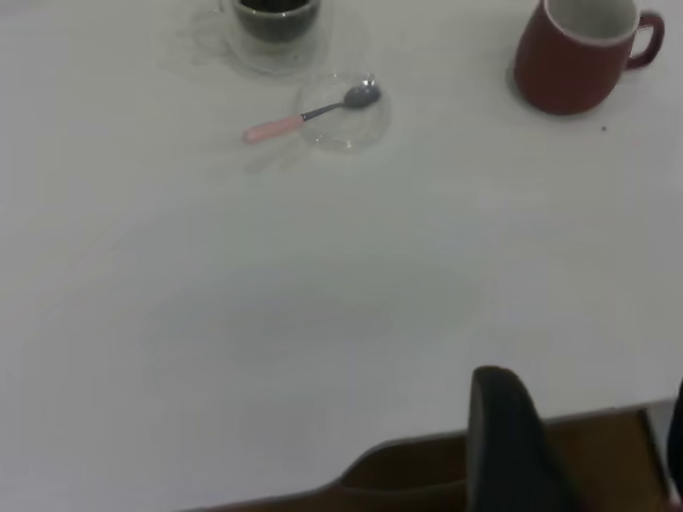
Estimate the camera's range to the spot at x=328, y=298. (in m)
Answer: About 0.514 meters.
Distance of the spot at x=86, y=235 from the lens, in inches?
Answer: About 20.9 inches.
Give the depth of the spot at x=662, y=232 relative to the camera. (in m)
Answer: About 0.550 meters.
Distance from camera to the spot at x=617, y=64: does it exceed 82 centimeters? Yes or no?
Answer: No.
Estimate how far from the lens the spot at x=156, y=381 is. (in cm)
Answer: About 48.0 centimeters.
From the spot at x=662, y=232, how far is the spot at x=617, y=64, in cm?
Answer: About 14.5 centimeters.
